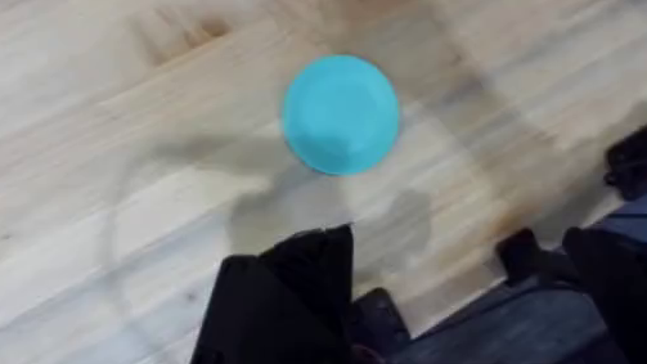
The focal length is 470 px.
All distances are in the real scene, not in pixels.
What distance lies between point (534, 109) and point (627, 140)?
0.12 m

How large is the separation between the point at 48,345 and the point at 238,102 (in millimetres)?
275

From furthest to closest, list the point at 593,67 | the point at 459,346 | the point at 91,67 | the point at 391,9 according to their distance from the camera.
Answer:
the point at 459,346, the point at 593,67, the point at 391,9, the point at 91,67

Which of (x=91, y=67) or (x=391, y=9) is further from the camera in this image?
(x=391, y=9)

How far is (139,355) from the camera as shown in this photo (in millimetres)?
439

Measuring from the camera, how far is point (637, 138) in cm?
52.0

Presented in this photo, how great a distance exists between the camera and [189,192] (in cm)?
44.4

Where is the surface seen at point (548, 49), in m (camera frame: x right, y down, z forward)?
(0.246, -0.145, 0.504)

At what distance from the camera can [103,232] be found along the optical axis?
431mm

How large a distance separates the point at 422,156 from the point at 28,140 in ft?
1.18

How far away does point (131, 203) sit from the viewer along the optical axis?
435 millimetres

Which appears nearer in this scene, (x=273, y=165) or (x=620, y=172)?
(x=273, y=165)

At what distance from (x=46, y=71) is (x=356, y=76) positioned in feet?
0.90

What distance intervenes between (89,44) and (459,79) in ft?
1.15

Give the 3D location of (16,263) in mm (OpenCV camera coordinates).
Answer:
(-265, 71, 419)

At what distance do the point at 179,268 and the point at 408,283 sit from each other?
0.23 m

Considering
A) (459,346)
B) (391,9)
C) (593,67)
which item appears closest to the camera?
(391,9)

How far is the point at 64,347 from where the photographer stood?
427 millimetres

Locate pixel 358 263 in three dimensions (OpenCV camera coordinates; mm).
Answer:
(36, 83, 473)

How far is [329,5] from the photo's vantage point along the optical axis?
1.519 feet

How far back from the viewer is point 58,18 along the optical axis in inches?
16.69

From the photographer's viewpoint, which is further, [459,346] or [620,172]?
[459,346]

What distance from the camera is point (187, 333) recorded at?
44.6cm
